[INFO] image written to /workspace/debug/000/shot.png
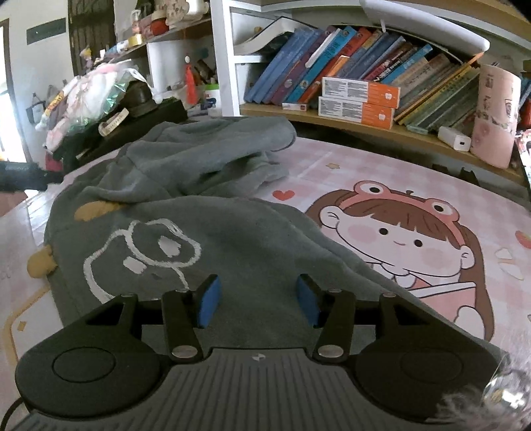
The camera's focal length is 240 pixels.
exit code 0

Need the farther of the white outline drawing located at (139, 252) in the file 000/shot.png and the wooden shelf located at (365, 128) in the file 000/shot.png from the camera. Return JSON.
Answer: {"estimate": "wooden shelf"}
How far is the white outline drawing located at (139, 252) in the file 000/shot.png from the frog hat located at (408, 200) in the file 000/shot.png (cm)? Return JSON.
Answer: {"estimate_cm": 29.5}
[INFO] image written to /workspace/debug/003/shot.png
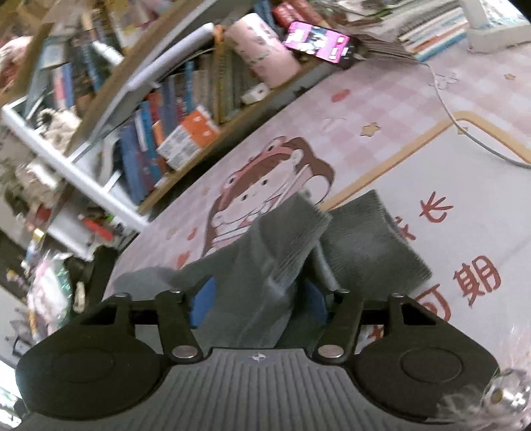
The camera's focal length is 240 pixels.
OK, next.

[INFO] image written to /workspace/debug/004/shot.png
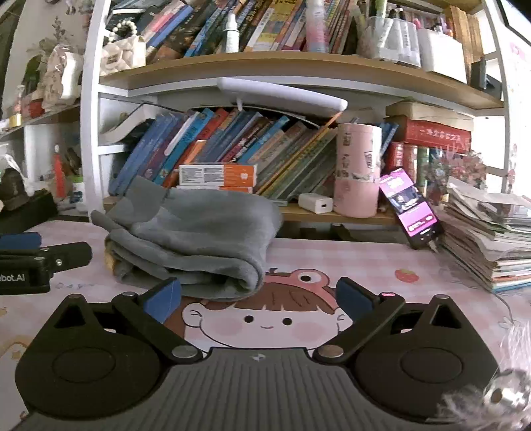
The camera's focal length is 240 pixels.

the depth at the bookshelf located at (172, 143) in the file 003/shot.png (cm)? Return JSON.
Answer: {"estimate_cm": 54.9}
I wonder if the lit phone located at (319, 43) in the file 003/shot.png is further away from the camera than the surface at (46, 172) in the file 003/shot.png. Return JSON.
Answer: {"estimate": false}
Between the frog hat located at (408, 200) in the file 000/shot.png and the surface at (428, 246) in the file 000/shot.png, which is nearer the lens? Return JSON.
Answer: {"estimate": "surface at (428, 246) in the file 000/shot.png"}
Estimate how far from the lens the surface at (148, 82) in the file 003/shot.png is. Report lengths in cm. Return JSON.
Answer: {"estimate_cm": 44.7}
